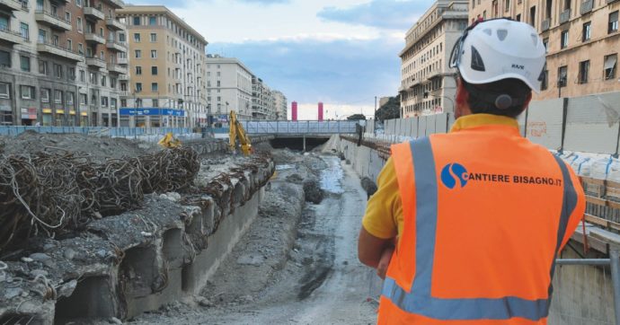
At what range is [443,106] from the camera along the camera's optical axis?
215 feet

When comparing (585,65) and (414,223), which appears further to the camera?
(585,65)

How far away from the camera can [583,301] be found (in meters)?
7.18

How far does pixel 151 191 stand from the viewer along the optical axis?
11211mm

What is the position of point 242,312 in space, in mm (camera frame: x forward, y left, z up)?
(9016, 1370, -3039)

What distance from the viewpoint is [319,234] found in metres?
21.1

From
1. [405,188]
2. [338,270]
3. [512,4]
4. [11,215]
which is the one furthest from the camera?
[512,4]

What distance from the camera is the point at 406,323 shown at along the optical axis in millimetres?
1552

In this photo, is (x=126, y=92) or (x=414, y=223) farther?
(x=126, y=92)

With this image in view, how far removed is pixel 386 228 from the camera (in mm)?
1712

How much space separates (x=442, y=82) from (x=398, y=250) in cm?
7126

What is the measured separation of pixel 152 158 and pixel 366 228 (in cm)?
1104

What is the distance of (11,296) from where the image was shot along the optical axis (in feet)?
16.3

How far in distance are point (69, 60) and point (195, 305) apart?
159 feet

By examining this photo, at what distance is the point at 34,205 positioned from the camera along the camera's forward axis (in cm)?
641

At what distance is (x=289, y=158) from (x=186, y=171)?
43517 millimetres

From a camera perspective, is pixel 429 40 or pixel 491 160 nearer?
pixel 491 160

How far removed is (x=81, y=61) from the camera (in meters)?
52.0

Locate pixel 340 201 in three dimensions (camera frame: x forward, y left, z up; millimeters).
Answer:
(29328, -1977, -2568)

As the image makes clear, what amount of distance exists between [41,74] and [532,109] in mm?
47296

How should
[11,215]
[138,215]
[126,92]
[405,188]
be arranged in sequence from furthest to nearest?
[126,92], [138,215], [11,215], [405,188]

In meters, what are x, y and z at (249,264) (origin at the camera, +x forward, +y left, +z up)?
(15.22, 2.07, -3.48)

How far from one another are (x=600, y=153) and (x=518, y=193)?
8683 mm
